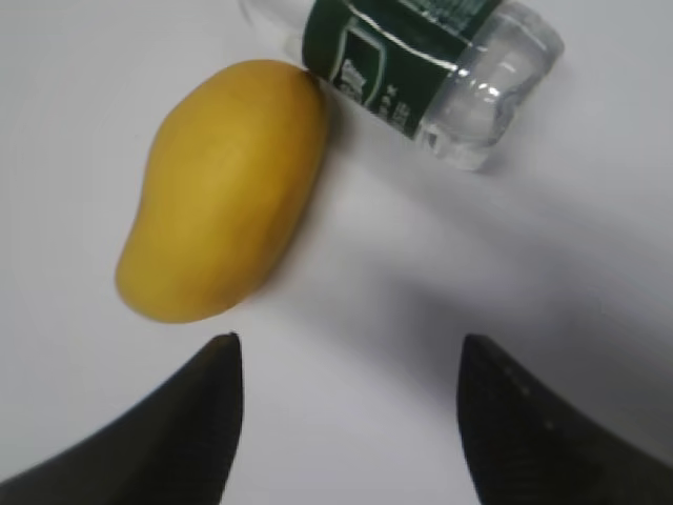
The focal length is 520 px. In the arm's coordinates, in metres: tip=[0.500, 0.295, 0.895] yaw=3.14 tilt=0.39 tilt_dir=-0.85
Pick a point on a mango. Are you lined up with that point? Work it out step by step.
Mango: pixel (237, 152)
Spot straight below the gripper: (411, 292)
Offset right in the image ≈ -0.057 m
Offset up in the image ≈ 0.059 m
Image right, in the arm's axes = (cos(yaw), sin(yaw)) = (cos(3.14), sin(3.14)) = (-1.000, 0.002)
Image up, in the arm's axes = (-sin(yaw), cos(yaw)) = (-0.002, -1.000)
Move = offset right × image right + offset up × image up = -0.057 × (-1.000, 0.002) + 0.059 × (-0.002, -1.000) = (0.057, -0.059) m
Goal = tip + move = (0.500, 0.295) + (0.057, -0.059) = (0.557, 0.236) m
Distance to move = √(0.057² + (-0.059)²) = 0.082 m
Lined up (within 0.02 m)? 0.082 ≥ 0.02, so no
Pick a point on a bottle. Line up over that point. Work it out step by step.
Bottle: pixel (445, 68)
Spot straight below the gripper: (411, 292)
Offset right in the image ≈ 0.016 m
Offset up in the image ≈ 0.085 m
Image right, in the arm's axes = (cos(yaw), sin(yaw)) = (cos(3.14), sin(3.14)) = (-1.000, 0.002)
Image up, in the arm's axes = (-sin(yaw), cos(yaw)) = (-0.002, -1.000)
Move = offset right × image right + offset up × image up = 0.016 × (-1.000, 0.002) + 0.085 × (-0.002, -1.000) = (-0.016, -0.085) m
Goal = tip + move = (0.500, 0.295) + (-0.016, -0.085) = (0.484, 0.210) m
Distance to move = √((-0.016)² + (-0.085)²) = 0.086 m
Lined up already (within 0.02 m)? 0.086 ≥ 0.02, so no
